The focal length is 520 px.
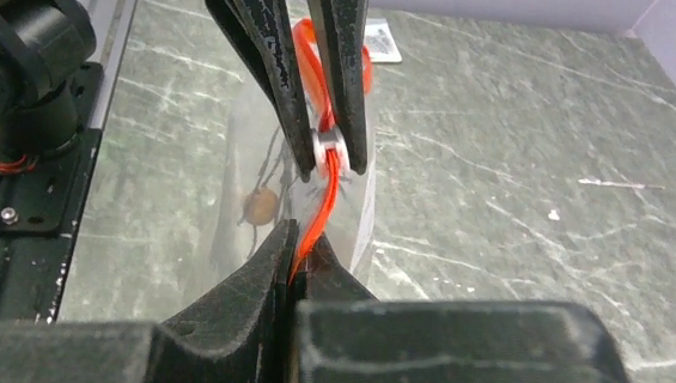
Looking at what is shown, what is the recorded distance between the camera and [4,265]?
0.37 metres

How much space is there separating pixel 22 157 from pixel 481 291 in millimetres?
400

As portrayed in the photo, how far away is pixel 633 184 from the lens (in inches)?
22.33

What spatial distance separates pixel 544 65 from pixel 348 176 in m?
0.60

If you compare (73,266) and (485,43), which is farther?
(485,43)

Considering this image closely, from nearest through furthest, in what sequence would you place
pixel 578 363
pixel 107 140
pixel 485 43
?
pixel 578 363 < pixel 107 140 < pixel 485 43

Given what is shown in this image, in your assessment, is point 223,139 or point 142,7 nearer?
point 223,139

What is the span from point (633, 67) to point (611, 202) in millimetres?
273

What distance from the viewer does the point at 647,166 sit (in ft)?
1.94

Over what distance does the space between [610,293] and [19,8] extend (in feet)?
1.71

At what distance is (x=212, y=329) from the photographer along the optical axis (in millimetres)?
75

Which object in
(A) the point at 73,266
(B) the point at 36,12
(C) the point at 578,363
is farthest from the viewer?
(A) the point at 73,266

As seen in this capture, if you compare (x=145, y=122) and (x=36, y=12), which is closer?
(x=36, y=12)

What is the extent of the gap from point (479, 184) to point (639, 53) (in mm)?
405

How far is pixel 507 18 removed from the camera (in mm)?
746

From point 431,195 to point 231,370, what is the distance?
18.25 inches

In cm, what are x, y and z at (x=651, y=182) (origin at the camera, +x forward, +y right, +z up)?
(57.5, 34.1, 1.0)

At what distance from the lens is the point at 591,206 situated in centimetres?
53.4

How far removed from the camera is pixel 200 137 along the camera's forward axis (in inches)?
19.20

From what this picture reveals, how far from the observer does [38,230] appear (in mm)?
388

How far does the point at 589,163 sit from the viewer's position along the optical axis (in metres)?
0.57

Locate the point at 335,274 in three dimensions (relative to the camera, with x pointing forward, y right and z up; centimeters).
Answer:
(10.1, -0.1, -1.6)

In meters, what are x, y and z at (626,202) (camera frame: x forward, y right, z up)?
(0.548, 0.298, -0.011)
